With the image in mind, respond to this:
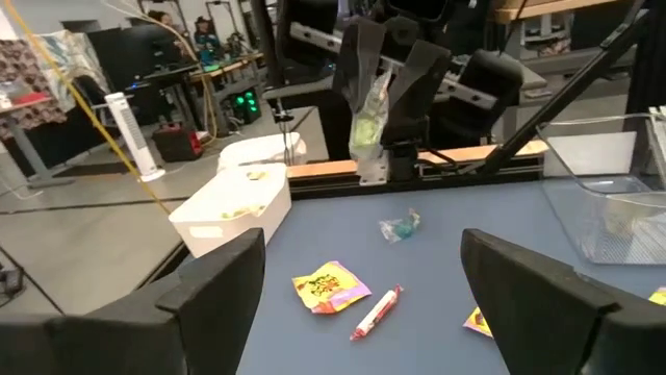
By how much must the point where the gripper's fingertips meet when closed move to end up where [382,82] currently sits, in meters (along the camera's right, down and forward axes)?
(0.020, -0.088, 0.105)

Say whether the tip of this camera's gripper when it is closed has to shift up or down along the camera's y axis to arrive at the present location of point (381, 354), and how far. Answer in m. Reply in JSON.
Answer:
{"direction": "down", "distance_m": 0.143}

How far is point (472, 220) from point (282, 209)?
31.6 centimetres

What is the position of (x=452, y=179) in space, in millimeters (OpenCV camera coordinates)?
(204, -19, 590)

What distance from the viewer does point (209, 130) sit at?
165.51 inches

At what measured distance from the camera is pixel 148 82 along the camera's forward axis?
12.073ft

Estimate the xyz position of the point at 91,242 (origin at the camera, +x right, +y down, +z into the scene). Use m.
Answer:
(-1.926, 0.406, 2.629)

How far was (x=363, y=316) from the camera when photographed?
379 millimetres

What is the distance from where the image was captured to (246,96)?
454.8cm

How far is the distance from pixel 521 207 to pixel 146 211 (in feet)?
10.330

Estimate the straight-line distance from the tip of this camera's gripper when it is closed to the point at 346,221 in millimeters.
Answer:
455

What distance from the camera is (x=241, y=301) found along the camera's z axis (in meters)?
0.083

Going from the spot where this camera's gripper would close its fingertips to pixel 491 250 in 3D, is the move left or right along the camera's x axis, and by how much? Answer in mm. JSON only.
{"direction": "right", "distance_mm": 32}

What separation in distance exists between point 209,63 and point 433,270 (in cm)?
441.4

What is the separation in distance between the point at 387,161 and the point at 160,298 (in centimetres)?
61.7

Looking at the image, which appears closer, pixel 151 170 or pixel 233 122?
pixel 151 170

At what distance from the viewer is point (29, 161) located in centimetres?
418.5

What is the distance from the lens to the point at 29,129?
164.49 inches

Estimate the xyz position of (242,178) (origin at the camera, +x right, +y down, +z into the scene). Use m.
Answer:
(-0.183, -0.024, 0.668)

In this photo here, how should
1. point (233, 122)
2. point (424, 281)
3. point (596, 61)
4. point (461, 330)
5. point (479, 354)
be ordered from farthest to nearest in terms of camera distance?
point (233, 122) > point (596, 61) > point (424, 281) > point (461, 330) > point (479, 354)

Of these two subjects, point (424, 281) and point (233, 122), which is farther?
point (233, 122)

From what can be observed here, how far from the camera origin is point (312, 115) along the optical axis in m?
3.648

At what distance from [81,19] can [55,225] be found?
276.3cm

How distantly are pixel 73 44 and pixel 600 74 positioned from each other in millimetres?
5118

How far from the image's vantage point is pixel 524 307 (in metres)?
0.077

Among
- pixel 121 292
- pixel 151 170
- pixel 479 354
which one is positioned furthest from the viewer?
pixel 151 170

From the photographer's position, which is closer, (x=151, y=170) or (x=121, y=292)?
(x=121, y=292)
